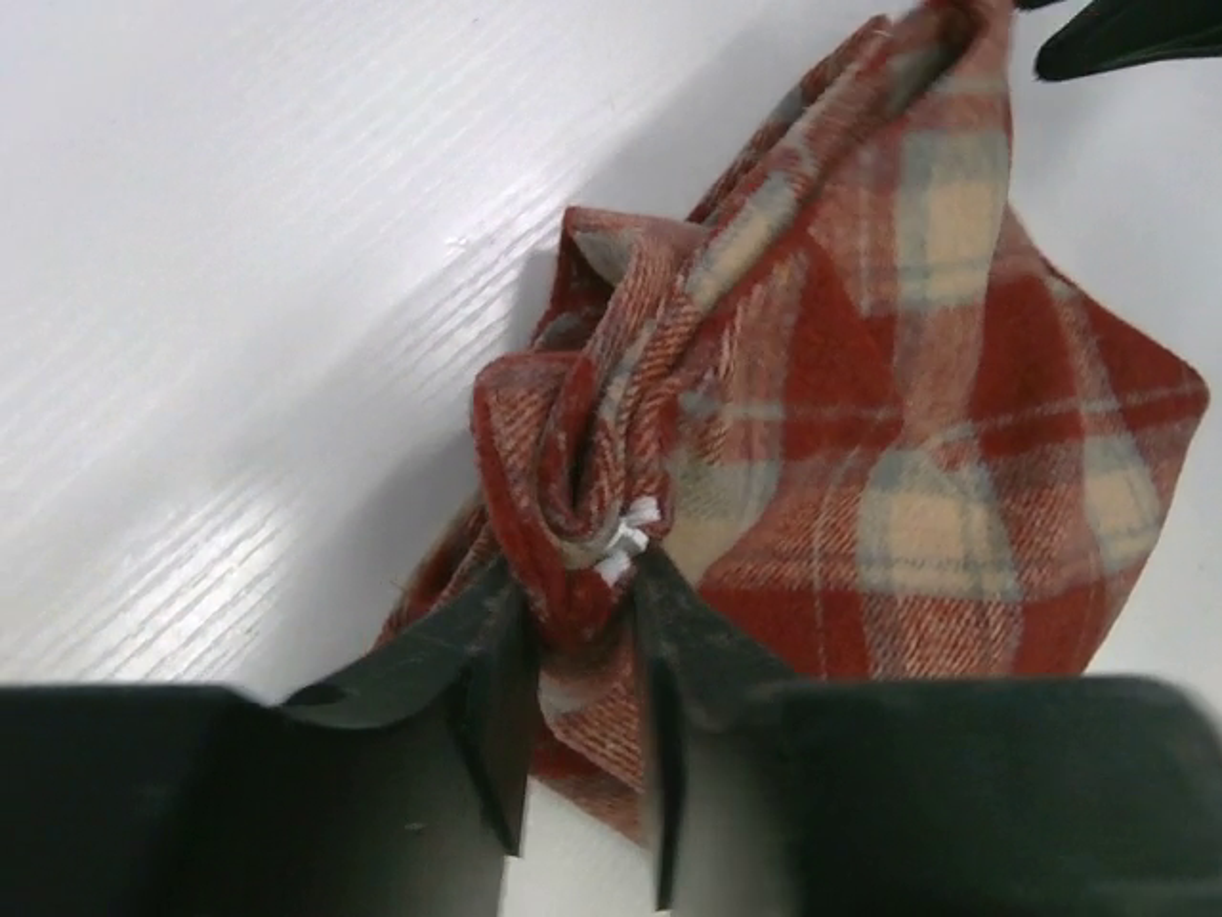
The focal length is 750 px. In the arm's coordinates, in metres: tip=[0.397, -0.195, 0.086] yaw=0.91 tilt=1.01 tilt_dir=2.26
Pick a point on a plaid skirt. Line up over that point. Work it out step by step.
Plaid skirt: pixel (917, 440)
Where the gripper would land: (587, 550)
Error right in the picture ≈ 0.098 m
Error up in the picture ≈ 0.028 m
Picture right, in the arm's axes = (cos(yaw), sin(yaw)) = (cos(0.91), sin(0.91)) = (0.614, 0.790)
Picture up, in the arm's axes = (-sin(yaw), cos(yaw)) = (-0.790, 0.614)
Move = error right × picture right + error up × picture up = 0.098 × (0.614, 0.790) + 0.028 × (-0.790, 0.614) = (0.038, 0.095) m
Goal = tip + move = (0.397, -0.195) + (0.038, 0.095) = (0.435, -0.100) m
Length of the move = √(0.038² + 0.095²) = 0.102 m
Already lined up (within 0.02 m)? 0.102 ≥ 0.02, so no
